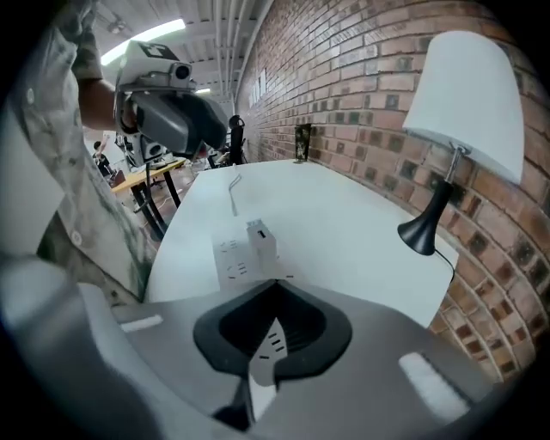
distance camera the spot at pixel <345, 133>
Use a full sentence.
Along the camera's viewing axis, the spot at pixel <345, 133> is 40.9 centimetres out.

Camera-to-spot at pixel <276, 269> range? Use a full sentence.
The scene depth at the spot at pixel <276, 269> is 16.9 centimetres.

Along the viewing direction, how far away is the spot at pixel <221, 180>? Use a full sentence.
The spot at pixel <221, 180> lies at roughly 45.4 centimetres from the camera.

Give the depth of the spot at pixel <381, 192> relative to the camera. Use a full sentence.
From where the picture was taken, the spot at pixel <381, 192> is about 33.9 centimetres away.

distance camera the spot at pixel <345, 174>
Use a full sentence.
The depth of the spot at pixel <345, 174> is 47.0 centimetres.

